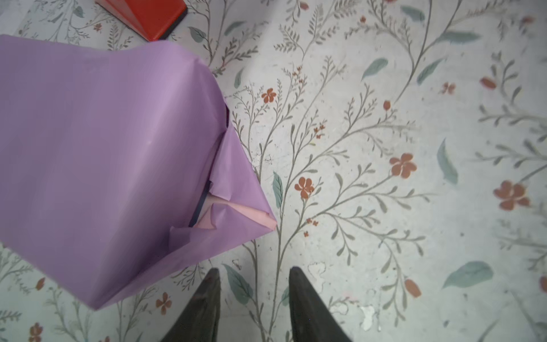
<question>If I pad the canvas so the lilac paper at x=116, y=139 ends up centred, which side needs no padding, right or left?</question>
<answer>right</answer>
<question>Within the frame, could more equal-width items be lined up side by side to the right of the red tape dispenser at x=152, y=17 than to its left?</question>
<answer>yes</answer>
